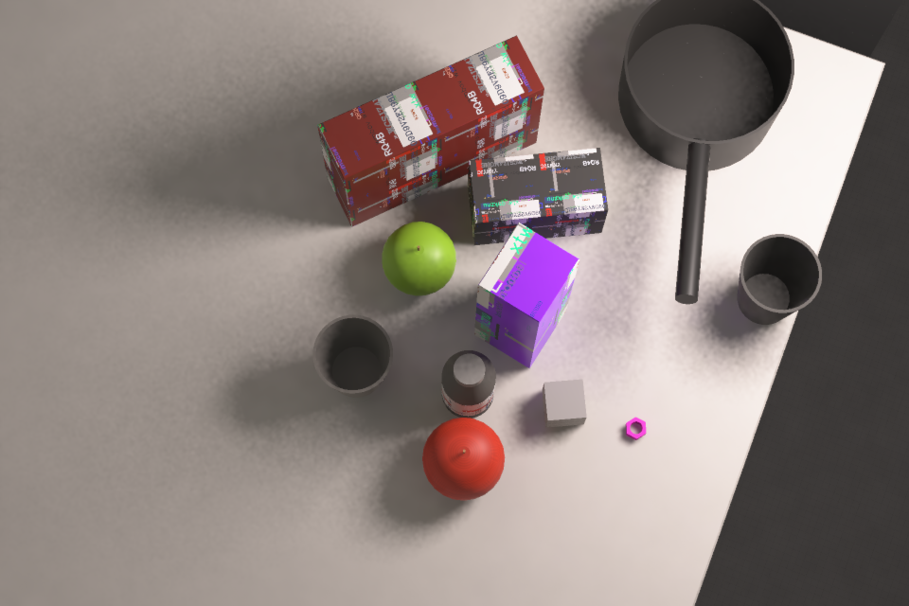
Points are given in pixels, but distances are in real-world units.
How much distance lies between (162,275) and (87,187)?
0.403 ft

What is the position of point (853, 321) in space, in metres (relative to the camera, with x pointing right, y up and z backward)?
(0.554, -0.026, -2.651)

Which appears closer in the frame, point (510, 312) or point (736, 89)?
point (510, 312)

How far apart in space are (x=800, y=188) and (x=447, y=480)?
48.5 cm

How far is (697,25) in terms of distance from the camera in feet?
6.592

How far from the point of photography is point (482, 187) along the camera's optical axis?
74.11 inches

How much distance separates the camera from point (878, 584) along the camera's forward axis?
8.408 ft

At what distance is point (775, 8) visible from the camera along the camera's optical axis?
2.342 meters

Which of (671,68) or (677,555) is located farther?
(671,68)

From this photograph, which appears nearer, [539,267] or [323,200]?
[539,267]

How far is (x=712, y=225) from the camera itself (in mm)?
1960

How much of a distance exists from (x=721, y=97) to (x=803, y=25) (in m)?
0.419

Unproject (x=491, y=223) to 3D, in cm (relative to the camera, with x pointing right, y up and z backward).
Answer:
(3.7, 7.8, -188.3)

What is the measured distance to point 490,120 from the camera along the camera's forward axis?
1840 millimetres

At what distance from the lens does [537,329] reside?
1.755 metres

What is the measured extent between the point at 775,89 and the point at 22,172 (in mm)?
784

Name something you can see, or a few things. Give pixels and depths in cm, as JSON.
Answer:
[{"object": "cup", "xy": [352, 355], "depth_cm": 192.0}]

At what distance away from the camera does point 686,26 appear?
2.009 meters
